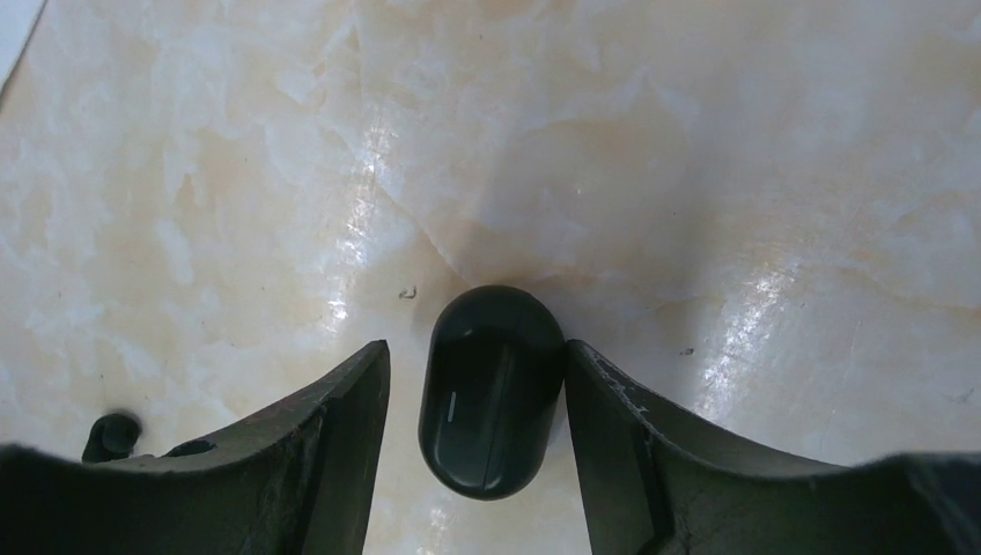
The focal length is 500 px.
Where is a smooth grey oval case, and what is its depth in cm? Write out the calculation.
Position in the image: (495, 370)
Endpoints: (474, 498), (509, 287)
Apparent size = √((509 - 474)² + (498 - 287)²) = 214 px
Physical size ≈ 6.2 cm
Distance = focal length · physical size / apparent size = 500 · 6.2 / 214 = 14.5 cm
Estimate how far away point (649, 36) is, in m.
0.125
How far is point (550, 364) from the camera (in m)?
0.138
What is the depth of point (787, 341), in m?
0.133
